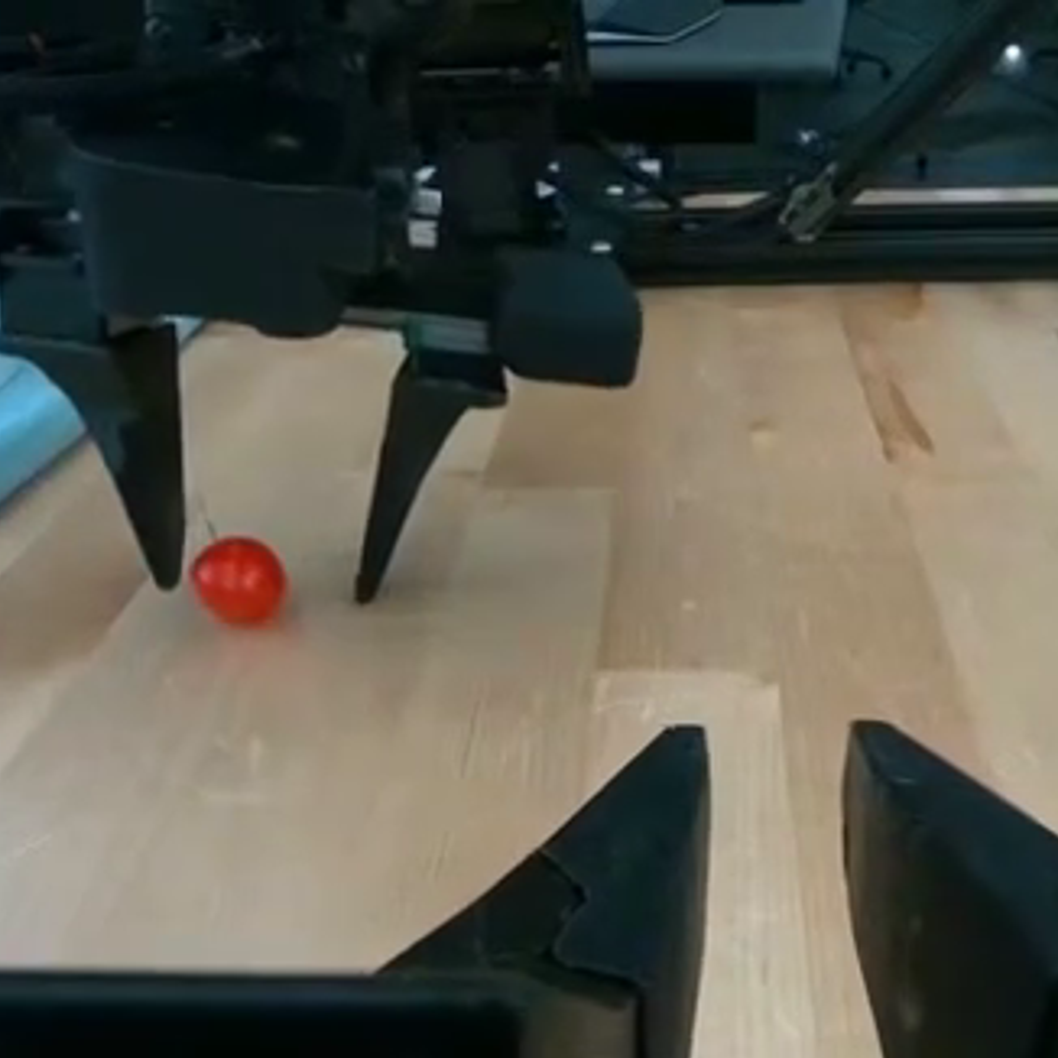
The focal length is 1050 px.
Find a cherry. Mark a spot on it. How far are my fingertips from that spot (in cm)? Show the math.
Where the fingertips would meet: pixel (782, 778), depth ~ 11.0 cm
Cherry: pixel (238, 582), depth ~ 28.5 cm
Forward = object depth - fingertip depth = 28.5 - 11.0 = 17.5 cm
Right of the fingertips ~ -13.2 cm
Down from the fingertips ~ -2.2 cm
Distance = sqrt(forward**2 + right**2 + down**2) = sqrt(17.5**2 + (-13.2)**2 + (-2.2)**2) = 22.0 cm
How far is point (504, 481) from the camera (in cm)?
36.0
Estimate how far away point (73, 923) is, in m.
0.21
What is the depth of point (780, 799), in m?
0.24
